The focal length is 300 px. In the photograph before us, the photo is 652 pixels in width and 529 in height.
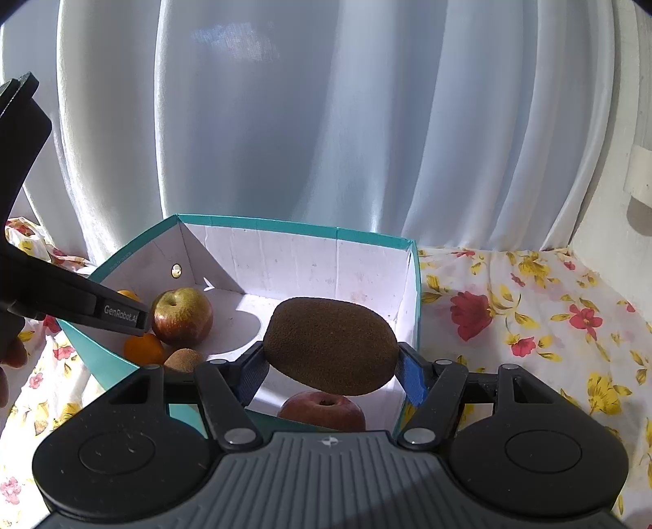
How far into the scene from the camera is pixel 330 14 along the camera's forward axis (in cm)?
25.7

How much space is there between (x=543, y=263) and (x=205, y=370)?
0.569 metres

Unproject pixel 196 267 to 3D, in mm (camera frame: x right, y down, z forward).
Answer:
(-177, -9, 379)

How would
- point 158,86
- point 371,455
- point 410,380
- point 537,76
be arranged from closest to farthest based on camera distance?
point 371,455
point 410,380
point 158,86
point 537,76

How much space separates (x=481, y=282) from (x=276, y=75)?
1.272 ft

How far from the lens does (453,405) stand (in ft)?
0.216

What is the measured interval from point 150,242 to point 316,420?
0.271 metres

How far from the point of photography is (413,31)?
269 millimetres

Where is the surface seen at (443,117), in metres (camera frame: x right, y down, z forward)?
(0.149, -0.205, 0.340)

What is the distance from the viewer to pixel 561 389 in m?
0.245

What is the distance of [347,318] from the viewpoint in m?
0.124

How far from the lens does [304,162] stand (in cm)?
37.4

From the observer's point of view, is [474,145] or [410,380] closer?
[410,380]

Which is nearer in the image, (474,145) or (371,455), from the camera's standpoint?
(371,455)

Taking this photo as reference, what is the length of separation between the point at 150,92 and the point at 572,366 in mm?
611

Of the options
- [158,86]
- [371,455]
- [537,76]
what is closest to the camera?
[371,455]

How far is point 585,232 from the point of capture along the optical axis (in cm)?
44.6

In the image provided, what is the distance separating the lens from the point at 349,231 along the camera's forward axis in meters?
0.298

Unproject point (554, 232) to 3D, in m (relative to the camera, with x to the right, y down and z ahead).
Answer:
(0.442, -0.081, 0.475)

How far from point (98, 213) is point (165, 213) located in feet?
0.382

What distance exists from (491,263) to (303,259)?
31.2 cm

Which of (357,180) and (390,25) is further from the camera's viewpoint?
(357,180)

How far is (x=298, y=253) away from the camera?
0.327 m
